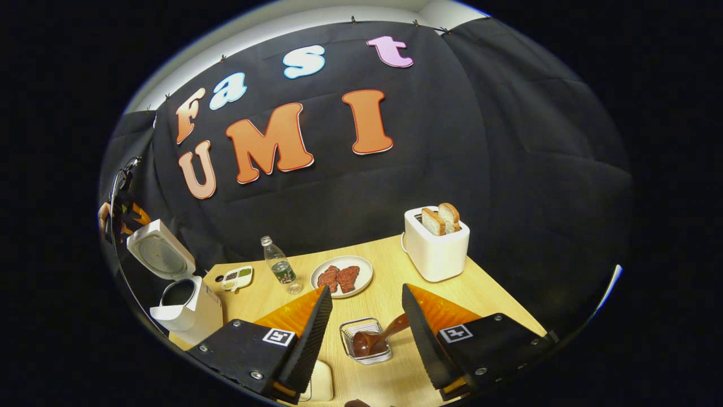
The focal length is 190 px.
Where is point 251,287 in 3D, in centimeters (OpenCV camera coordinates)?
(-41.1, 33.4, 52.2)

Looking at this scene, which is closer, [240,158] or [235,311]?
[235,311]

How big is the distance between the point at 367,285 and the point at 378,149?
0.54 metres

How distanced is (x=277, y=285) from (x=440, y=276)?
521 mm

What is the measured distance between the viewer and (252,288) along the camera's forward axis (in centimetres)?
51.8

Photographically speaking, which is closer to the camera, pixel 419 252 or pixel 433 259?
pixel 433 259

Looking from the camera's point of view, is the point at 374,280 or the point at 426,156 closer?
the point at 374,280

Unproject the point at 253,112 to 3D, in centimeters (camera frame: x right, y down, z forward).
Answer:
(-45.0, -44.7, 55.6)

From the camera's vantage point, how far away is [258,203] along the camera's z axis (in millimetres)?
687

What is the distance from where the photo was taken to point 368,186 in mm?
706

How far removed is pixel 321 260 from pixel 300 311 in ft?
1.88

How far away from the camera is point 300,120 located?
0.59 m

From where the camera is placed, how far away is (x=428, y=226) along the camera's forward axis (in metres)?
0.43

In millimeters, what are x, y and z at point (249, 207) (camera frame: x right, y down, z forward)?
(-494, -4, 686)

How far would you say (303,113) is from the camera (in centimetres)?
58.6

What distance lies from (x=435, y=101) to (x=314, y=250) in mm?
929

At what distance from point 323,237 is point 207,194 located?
2.087 ft

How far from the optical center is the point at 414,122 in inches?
25.11

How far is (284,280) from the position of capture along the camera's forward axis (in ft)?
1.47

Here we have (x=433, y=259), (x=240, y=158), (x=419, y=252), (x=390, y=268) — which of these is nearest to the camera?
(x=433, y=259)

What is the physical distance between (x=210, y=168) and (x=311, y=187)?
0.52 metres

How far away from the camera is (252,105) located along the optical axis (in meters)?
0.54

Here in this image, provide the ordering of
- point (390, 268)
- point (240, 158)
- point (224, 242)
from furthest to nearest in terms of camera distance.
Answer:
point (224, 242)
point (240, 158)
point (390, 268)
